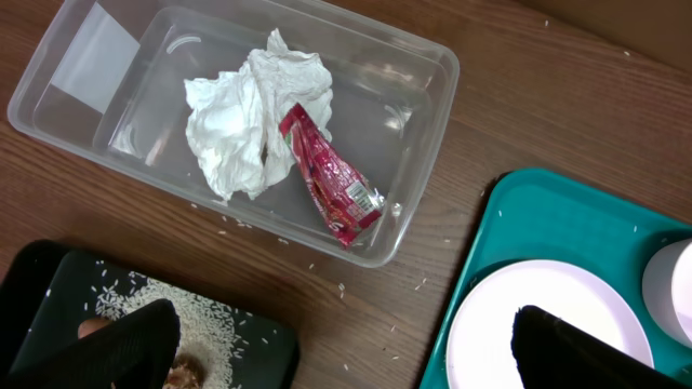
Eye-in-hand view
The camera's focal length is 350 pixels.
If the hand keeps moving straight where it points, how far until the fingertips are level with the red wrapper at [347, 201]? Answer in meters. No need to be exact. 0.24m
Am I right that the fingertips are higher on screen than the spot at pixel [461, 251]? no
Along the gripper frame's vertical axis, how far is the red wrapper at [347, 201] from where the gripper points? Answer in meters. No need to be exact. 0.08m down
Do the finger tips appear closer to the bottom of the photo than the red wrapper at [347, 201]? yes
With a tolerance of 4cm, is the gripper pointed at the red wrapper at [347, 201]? no
